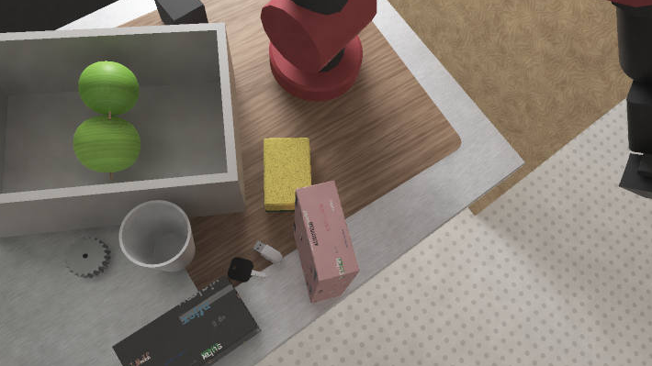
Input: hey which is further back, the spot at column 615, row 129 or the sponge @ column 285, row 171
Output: Between the spot at column 615, row 129 and the sponge @ column 285, row 171, the more distant from the lens is the spot at column 615, row 129.
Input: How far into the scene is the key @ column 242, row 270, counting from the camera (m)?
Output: The key @ column 242, row 270 has a depth from the camera of 0.640 meters.
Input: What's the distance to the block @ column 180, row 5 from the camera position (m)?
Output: Relative to the camera, the block @ column 180, row 5 sits at a depth of 0.703 meters.
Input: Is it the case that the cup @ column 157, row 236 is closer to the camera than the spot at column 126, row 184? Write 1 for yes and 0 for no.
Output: 0
